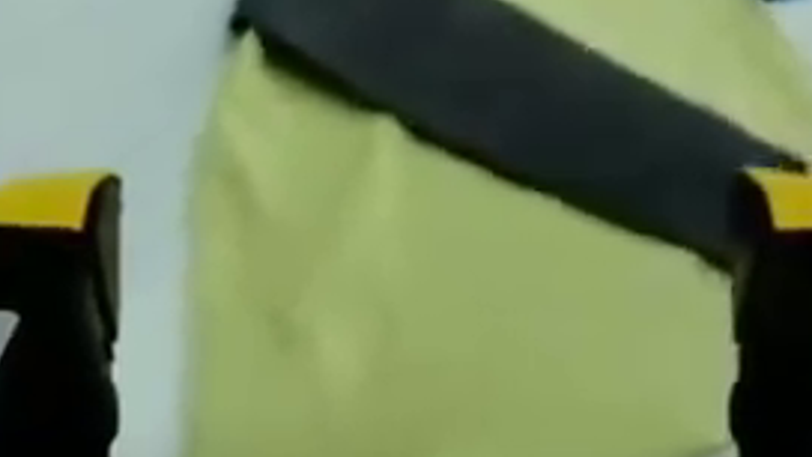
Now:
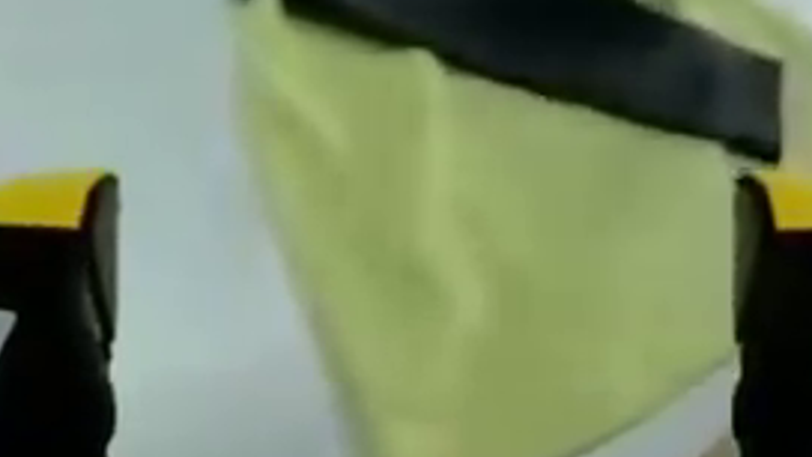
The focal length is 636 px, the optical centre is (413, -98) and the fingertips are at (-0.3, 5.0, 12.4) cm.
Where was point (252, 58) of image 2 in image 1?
[219, 109]
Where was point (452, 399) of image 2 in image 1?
[292, 456]
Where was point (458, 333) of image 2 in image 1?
[321, 398]
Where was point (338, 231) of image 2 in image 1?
[246, 288]
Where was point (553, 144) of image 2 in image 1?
[492, 225]
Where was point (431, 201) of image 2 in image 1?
[341, 269]
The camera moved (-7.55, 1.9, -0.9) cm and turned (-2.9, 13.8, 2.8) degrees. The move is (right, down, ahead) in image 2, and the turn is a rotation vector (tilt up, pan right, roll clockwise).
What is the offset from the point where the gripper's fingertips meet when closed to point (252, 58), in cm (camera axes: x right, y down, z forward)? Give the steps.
Same point in image 1: (219, 109)
Lens distortion: large, but it has little effect on this depth
With the camera's turn undone = (219, 109) rotated by (2.9, -13.8, -2.8) degrees = (51, 108)
Parallax in x = 51 − 252 = -201 px
Pixels from centre = 51 − 413 = -362 px
Depth = (focal length × move right − pixels from centre × move ahead) / parallax = (636 × (-7.55) − (-362) × (-0.9)) / (-201) = (-4801.8 − 325.8) / (-201) = -5127.6 / (-201) = 25.5 cm
Right of the camera ≈ -6.7 cm
Down from the camera ≈ 6.5 cm
From the fingertips = (right, down, depth) − fingertips = (-6.7, 6.5, 25.5) − (-0.3, 5.0, 12.4) = (-6.4, 1.5, 13.1) cm
Between the fingers? no
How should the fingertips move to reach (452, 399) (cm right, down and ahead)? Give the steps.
Same point in image 1: (292, 456)
Lens distortion: too large to triangulate
Depth ≈ 14.4 cm
Right of the camera ≈ 1.2 cm
Down from the camera ≈ 14.5 cm
From the fingertips = (right, down, depth) − fingertips = (1.2, 14.5, 14.4) − (-0.3, 5.0, 12.4) = (1.5, 9.5, 2.0) cm
Between the fingers? no
